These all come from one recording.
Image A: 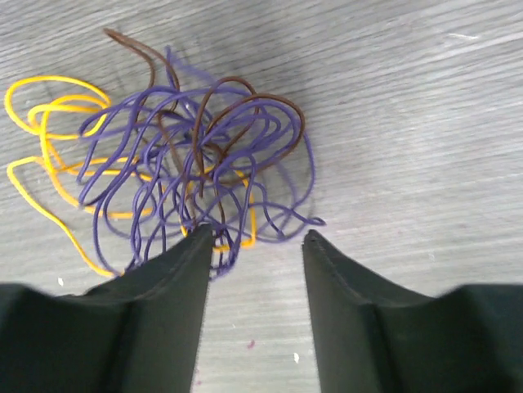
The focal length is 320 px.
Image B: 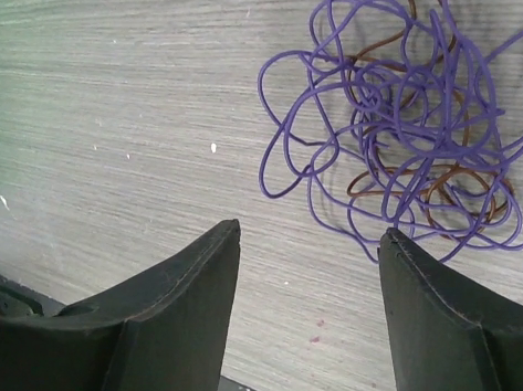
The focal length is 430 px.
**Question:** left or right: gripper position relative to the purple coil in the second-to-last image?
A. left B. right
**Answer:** B.

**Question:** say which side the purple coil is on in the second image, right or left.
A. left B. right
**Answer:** B.

